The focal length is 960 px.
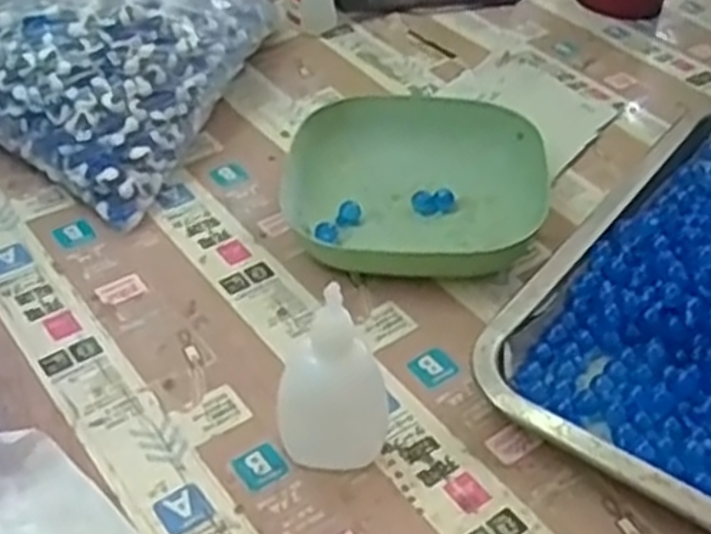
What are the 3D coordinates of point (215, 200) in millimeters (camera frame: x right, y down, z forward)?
(-80, -39, 555)

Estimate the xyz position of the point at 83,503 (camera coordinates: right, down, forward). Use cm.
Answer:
(-10.9, 9.5, 39.7)

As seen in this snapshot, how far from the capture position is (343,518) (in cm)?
39.7

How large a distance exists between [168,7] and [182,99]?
56 millimetres

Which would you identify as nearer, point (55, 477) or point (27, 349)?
point (55, 477)

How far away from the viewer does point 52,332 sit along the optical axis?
0.47m

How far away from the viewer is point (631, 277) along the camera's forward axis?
0.47 metres

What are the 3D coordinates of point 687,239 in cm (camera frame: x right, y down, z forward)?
(17.1, -1.4, 48.6)

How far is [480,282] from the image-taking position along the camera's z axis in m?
0.50

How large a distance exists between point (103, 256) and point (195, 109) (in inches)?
4.24

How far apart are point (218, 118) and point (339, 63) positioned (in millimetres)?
100

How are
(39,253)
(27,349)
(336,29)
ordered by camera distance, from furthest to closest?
(336,29) > (39,253) > (27,349)

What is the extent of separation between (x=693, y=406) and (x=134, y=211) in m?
0.31

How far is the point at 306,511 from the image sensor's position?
0.40 m

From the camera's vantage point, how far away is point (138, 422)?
0.43m

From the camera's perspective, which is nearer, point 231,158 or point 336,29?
point 231,158

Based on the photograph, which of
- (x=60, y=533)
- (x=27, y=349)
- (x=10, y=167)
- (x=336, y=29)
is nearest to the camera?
(x=60, y=533)

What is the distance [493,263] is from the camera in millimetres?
507

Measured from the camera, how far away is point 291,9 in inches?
27.22

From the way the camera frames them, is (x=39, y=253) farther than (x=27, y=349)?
Yes

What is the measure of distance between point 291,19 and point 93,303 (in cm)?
29.8

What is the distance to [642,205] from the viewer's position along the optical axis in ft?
1.70

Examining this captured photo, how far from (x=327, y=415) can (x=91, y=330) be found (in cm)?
14.8
